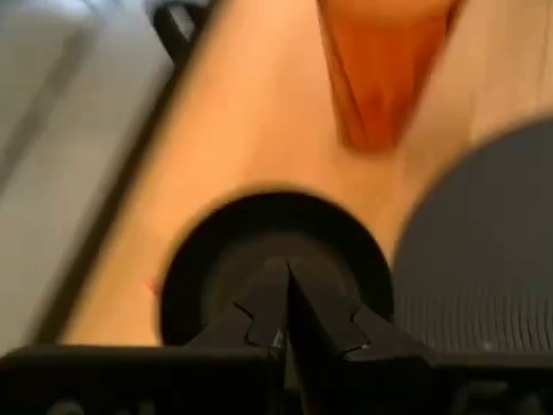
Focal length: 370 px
### What distance is there between the bowl located at x=275, y=213 and the spot at x=126, y=241, in meters?
0.155 m

### What's the length of the vector from the spot at x=163, y=164 to the spot at x=159, y=203, in meters?
0.043 m

### If you stretched a string from the spot at x=454, y=329 straight to the spot at x=550, y=176, how long would it be, in meters?
0.145 m

### In this picture, how far from the camera is the bowl located at x=275, y=213, in meters?
0.291 m

### How far would I have to move to get from the spot at x=523, y=110 to the spot at x=176, y=176 in a straight line, in meters?
0.318 m

### Guess how far the spot at x=159, y=203 is from the lens. Report lengths in meters.
0.354 m

### How far back from the lens is the spot at x=126, y=241, in meters?
0.345 m

### Distance of the spot at x=163, y=164 from the lens, in meters?
0.371 m

